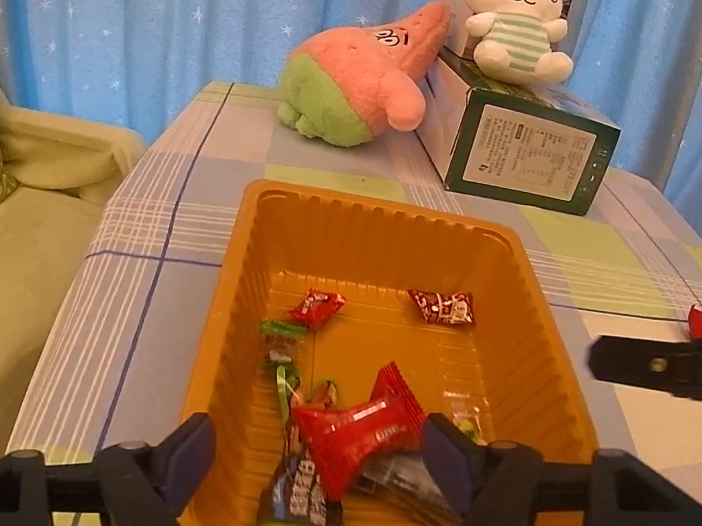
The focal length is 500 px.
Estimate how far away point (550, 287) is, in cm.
44.1
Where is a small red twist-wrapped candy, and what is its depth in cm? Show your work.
Position in the image: (320, 306)
Endpoints: (301, 323), (331, 292)
Span in pixels = √((331 - 301)² + (323 - 292)²) = 43 px
Real span ≈ 3.1 cm
Depth = focal length × real span / span in pixels = 500 × 3.1 / 43 = 36.0 cm
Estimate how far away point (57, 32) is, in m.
0.939
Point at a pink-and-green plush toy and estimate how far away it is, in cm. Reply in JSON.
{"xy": [346, 85], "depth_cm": 52.0}
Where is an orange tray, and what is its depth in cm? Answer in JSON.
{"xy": [294, 237], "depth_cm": 37.6}
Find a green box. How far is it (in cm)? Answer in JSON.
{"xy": [504, 142], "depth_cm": 50.4}
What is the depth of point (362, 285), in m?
0.394
